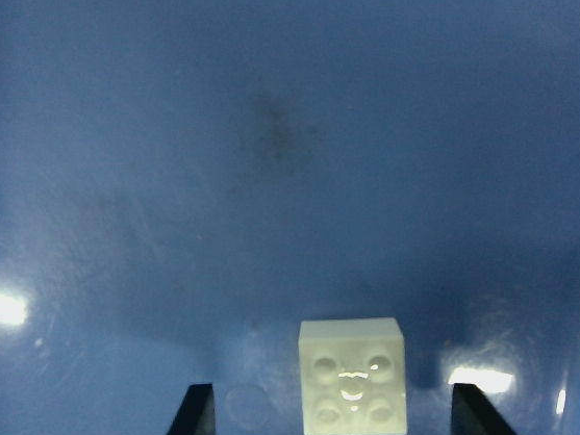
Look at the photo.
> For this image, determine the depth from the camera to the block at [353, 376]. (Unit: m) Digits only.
0.15
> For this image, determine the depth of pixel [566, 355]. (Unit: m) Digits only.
0.16
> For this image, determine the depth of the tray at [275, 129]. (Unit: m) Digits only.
0.16
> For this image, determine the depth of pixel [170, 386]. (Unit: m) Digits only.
0.17
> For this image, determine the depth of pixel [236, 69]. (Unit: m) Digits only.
0.16
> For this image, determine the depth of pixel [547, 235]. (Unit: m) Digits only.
0.16
